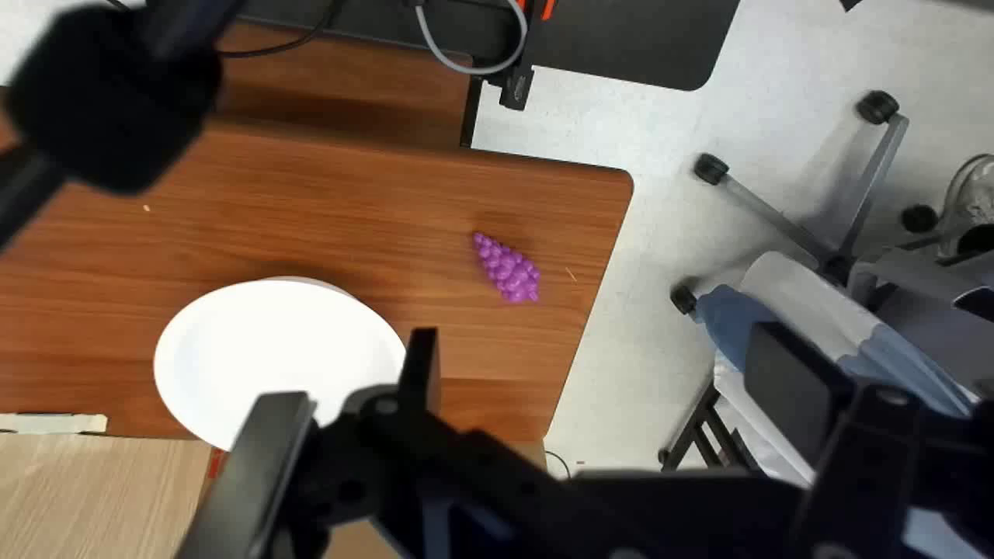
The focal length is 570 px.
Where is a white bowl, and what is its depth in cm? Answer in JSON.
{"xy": [277, 335], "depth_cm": 53.9}
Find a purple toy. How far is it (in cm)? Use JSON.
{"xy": [512, 270], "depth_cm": 50.3}
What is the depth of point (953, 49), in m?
1.316
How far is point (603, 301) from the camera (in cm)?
163.2
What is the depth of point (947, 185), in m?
1.518
